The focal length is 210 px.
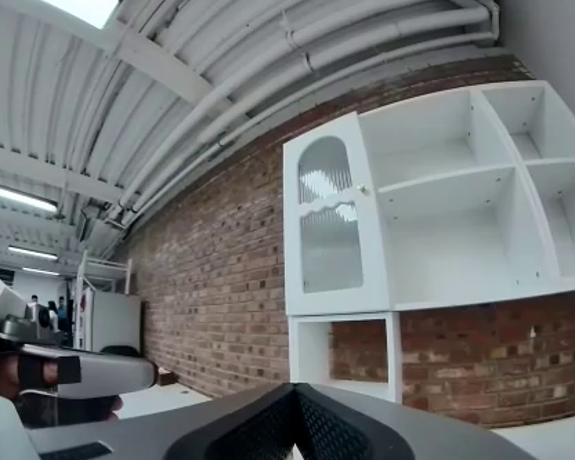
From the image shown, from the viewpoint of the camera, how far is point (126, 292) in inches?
89.14

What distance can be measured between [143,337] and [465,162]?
2864mm

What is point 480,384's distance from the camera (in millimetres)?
399

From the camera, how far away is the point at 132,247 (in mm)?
2691

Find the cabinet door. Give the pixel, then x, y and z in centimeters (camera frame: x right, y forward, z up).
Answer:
(331,223), at (12.4, 59.9, 2.2)

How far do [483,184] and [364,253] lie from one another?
1.317ft

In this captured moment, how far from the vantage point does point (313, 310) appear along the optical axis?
1.755 feet

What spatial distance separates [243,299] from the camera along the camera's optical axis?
112.3cm

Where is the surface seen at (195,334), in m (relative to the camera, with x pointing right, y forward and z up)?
(-0.663, 1.284, -0.709)

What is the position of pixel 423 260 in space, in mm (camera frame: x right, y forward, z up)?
(455, 613, -85)

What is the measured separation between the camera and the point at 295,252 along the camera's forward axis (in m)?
0.634

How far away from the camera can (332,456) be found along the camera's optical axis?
4.9 centimetres

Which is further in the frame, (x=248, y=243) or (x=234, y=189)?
(x=234, y=189)

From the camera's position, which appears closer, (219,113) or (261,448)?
(261,448)

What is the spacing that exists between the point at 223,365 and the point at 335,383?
773 millimetres

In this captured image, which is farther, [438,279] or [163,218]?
[163,218]

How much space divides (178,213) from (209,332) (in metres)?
1.233

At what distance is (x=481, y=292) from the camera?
47.4cm
